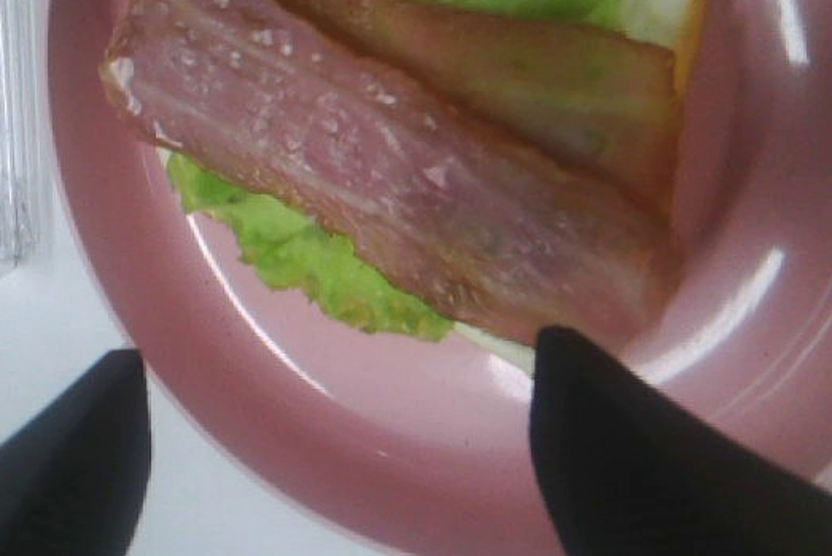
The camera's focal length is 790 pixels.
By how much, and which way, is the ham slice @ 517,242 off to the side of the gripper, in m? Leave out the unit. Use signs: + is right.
+0.039
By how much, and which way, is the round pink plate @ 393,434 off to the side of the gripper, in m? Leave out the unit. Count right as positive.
+0.020
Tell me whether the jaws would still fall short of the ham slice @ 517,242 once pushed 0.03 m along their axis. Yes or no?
yes
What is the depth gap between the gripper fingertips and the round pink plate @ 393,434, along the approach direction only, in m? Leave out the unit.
0.076
